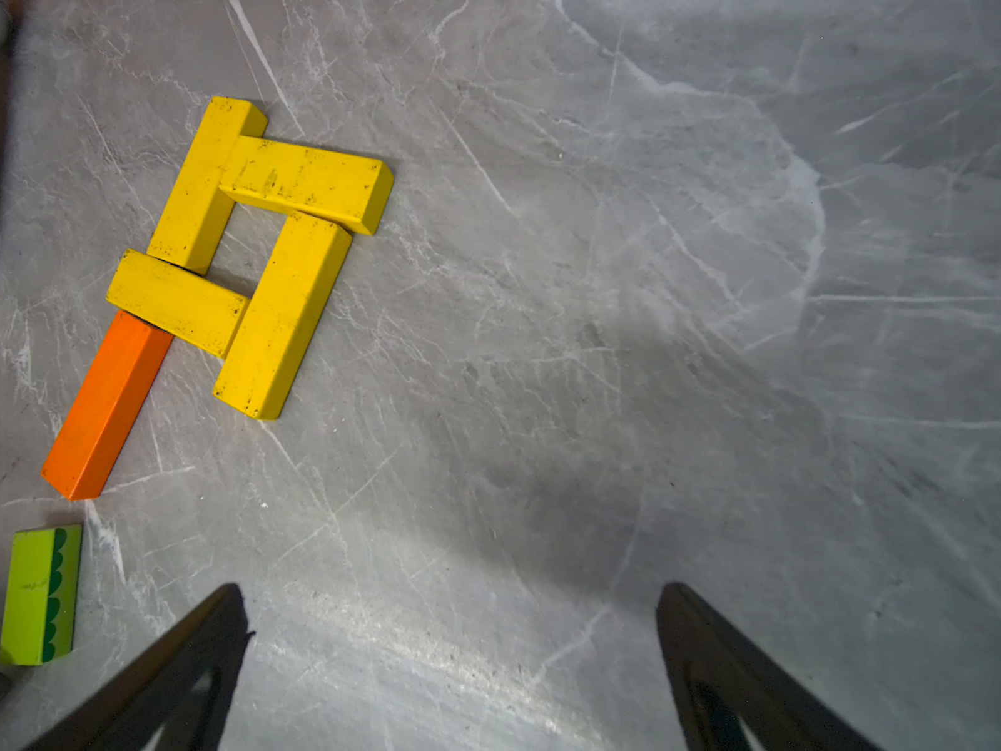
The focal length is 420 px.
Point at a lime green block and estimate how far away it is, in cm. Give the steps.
Location: (44, 567)
Opposite edges: (7, 591), (76, 597)
Apparent size = sqrt((76 - 7)^2 + (597 - 591)^2) = 69 px
Physical size: about 3.3 cm
Depth = focal length * physical size / apparent size = 420 * 3.3 / 69 = 20.1 cm
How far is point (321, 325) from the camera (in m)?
0.20
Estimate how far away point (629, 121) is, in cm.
17.9
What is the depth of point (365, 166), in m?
0.20
